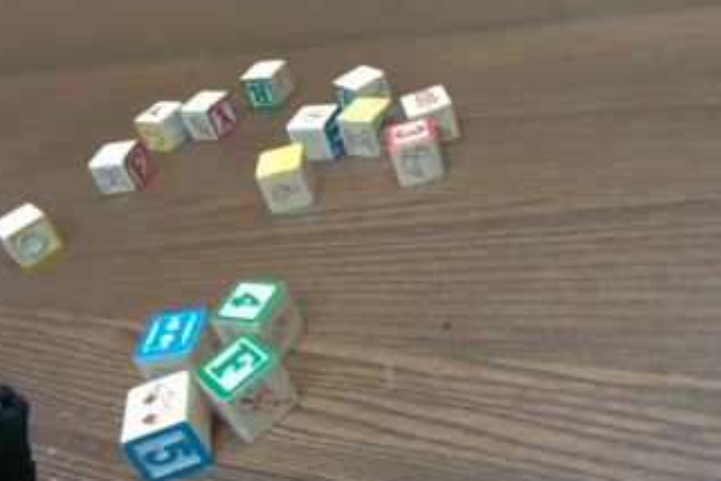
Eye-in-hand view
The fingertips would draw even with the green cube at x=236, y=365 after a forward move of 0.18 meters.
The left/right displacement of the green cube at x=236, y=365 relative to the tool tip is 0.08 meters to the left.
